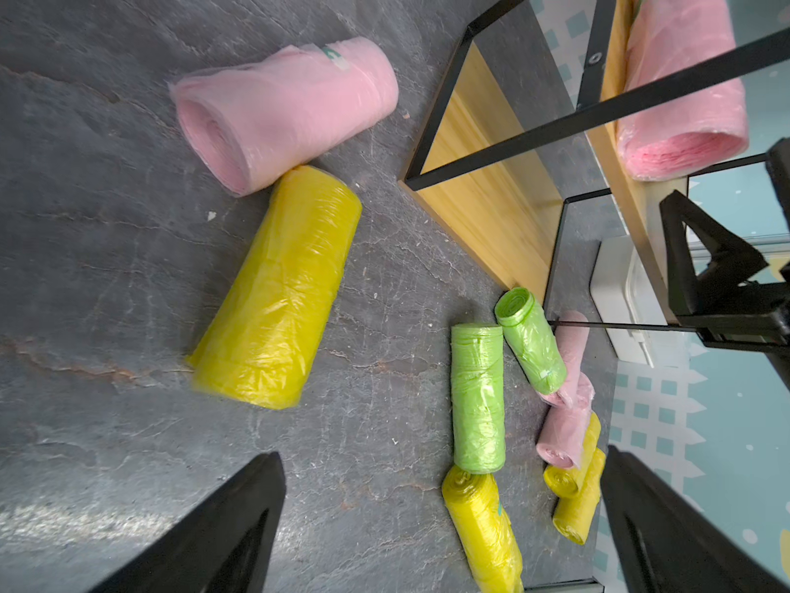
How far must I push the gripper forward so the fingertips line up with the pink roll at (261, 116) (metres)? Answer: roughly 0.132 m
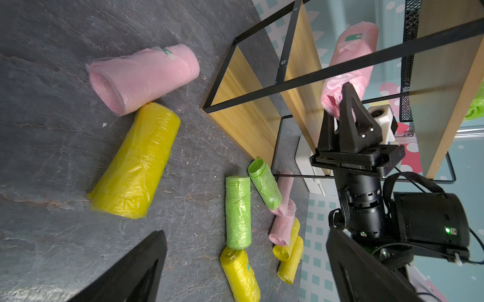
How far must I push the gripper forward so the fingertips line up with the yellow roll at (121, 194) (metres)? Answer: roughly 0.078 m
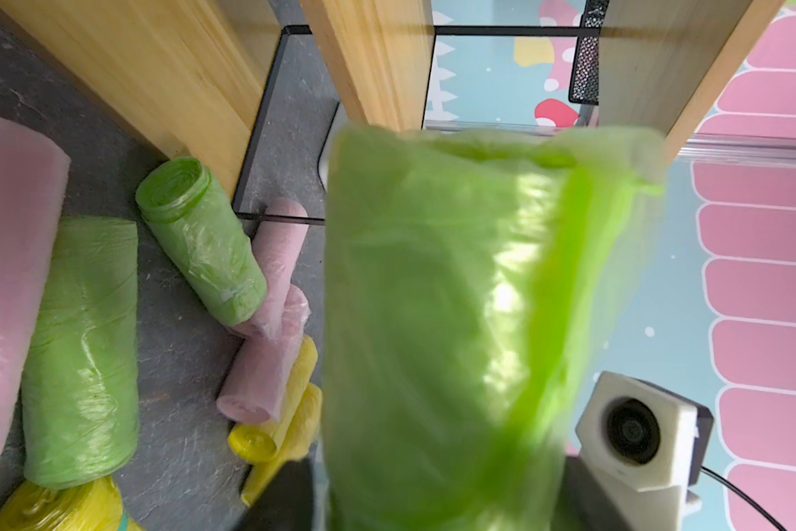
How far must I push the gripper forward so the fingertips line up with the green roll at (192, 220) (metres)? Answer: roughly 0.229 m
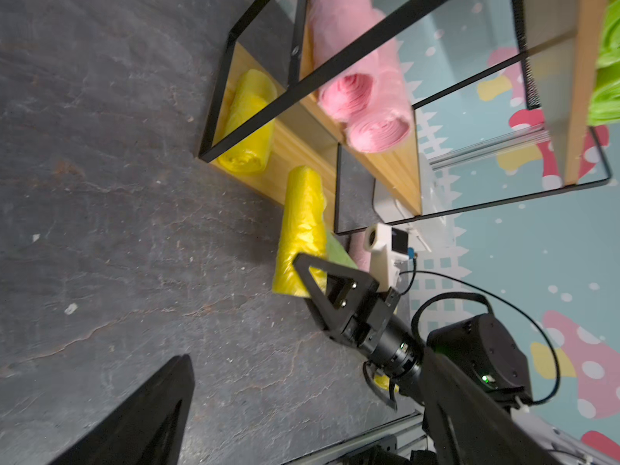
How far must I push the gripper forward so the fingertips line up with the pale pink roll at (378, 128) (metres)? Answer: roughly 0.193 m
